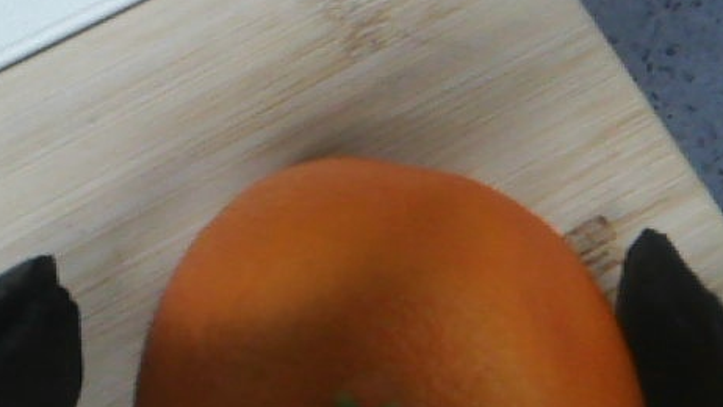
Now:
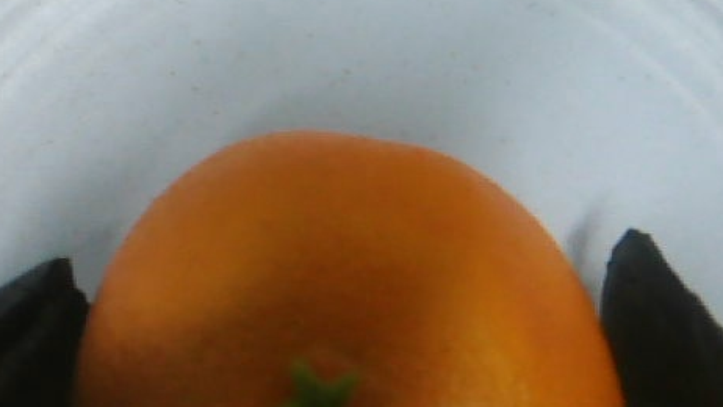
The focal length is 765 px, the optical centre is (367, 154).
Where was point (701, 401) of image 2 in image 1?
on the gripper
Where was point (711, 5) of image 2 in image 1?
out of view
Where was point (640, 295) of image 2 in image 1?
on the gripper
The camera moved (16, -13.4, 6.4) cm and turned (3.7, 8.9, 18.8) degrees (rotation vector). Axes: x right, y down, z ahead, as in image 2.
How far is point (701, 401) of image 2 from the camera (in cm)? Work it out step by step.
Same point in image 1: it moves with the camera, so can't triangulate
Depth by eye ~ 8.2 cm
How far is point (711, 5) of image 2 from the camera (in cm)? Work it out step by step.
Same point in image 1: out of view, so can't triangulate
Depth by eye ~ 15.0 cm
